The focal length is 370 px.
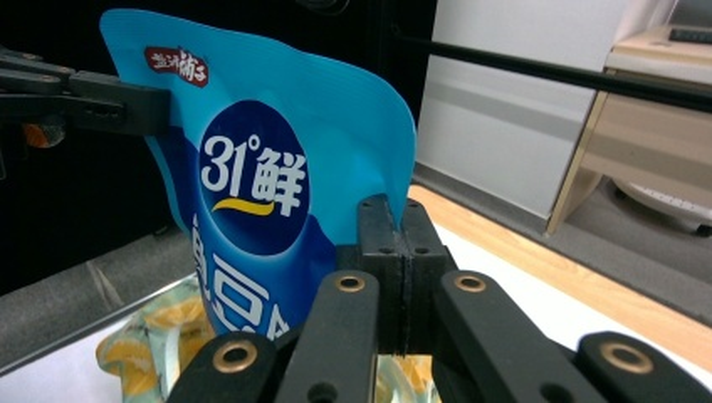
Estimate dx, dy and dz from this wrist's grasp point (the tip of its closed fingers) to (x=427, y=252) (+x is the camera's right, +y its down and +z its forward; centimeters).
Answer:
(0.7, 0.5, -3.1)

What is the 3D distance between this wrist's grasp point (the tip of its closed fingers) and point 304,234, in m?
0.056

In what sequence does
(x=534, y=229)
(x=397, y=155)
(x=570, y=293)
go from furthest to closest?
(x=534, y=229), (x=570, y=293), (x=397, y=155)

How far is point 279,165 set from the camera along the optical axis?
0.157 m

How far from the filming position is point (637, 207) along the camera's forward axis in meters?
1.671

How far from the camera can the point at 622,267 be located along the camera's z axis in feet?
4.399

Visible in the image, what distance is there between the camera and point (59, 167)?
40.57 inches

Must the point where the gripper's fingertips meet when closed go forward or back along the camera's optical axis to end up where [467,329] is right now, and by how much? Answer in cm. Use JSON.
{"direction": "back", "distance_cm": 5.5}

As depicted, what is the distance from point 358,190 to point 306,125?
3.0 cm

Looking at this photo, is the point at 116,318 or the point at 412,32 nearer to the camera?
the point at 116,318

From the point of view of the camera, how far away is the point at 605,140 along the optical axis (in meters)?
1.248

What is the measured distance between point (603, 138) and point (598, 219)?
1.630 ft

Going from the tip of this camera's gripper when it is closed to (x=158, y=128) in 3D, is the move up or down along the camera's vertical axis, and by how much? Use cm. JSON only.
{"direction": "up", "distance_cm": 4.3}

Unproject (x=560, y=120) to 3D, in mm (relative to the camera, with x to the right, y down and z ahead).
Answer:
(731, -290, 1296)

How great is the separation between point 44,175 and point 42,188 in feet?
0.141

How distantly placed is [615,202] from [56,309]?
2257 mm

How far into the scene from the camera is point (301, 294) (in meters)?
0.170

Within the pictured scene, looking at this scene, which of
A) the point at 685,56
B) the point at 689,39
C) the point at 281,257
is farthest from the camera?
the point at 689,39

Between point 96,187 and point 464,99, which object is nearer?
point 96,187

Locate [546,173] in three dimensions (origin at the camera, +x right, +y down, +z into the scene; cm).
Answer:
(74.0, -10.6, 140.5)

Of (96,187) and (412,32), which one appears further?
(412,32)

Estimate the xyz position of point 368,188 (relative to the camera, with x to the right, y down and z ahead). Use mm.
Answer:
(5, -4, 124)

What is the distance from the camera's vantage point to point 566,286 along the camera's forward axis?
0.458 metres

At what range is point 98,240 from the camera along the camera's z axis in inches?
47.44

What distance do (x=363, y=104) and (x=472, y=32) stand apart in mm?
1511

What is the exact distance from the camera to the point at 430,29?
1.234 metres

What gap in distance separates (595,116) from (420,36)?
657mm
